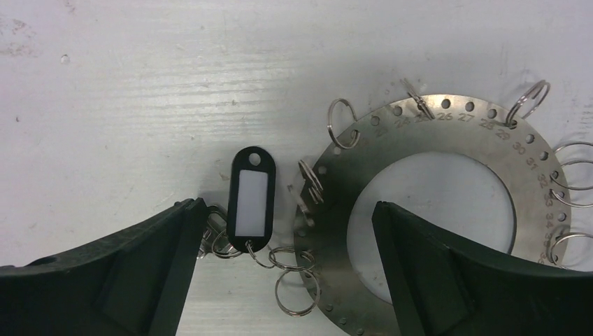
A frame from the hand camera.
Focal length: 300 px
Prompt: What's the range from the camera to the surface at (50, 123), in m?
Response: Somewhere near 0.148 m.

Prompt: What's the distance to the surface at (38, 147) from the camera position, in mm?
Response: 150 mm from the camera.

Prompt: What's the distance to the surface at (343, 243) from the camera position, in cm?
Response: 15.9 cm or so.

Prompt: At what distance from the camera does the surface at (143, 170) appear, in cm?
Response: Depth: 15.2 cm.

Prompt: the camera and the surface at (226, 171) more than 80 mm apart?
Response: yes

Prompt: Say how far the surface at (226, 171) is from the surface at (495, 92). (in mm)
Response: The distance is about 137 mm.

